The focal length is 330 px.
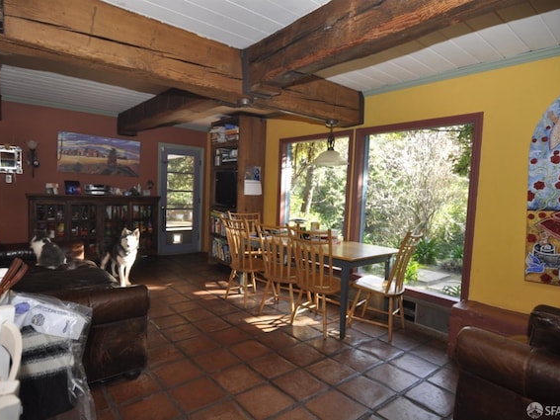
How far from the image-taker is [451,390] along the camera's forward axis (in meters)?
2.29

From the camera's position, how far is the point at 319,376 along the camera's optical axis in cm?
241

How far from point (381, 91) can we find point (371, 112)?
0.78 ft

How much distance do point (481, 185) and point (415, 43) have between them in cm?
135

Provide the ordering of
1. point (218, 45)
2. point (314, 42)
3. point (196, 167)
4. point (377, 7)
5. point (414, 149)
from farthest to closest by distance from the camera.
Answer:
point (196, 167)
point (414, 149)
point (218, 45)
point (314, 42)
point (377, 7)

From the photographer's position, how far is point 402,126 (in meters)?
3.47

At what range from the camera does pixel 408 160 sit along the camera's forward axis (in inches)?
177

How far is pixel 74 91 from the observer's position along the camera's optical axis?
4.10 meters

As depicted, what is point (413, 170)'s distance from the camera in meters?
4.49

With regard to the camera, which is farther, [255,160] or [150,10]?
[255,160]

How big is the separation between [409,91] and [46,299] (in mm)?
3450

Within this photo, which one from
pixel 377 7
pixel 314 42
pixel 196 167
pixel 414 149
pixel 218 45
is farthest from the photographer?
pixel 196 167

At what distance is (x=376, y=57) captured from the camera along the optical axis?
110 inches

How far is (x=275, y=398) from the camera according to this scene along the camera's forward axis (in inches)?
84.2

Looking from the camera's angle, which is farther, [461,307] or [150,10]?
[461,307]

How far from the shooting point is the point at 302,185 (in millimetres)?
4917

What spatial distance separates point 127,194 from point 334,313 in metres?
3.88

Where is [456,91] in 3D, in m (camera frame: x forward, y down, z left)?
(3.07, -1.10, -1.64)

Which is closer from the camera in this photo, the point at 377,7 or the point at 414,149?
the point at 377,7

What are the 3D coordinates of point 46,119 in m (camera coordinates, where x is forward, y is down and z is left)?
(4.86, -1.34, 3.45)

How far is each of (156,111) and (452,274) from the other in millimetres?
4259

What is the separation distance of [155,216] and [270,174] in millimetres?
2169

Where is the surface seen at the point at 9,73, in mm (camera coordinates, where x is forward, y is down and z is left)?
(3468, -1440, 2859)
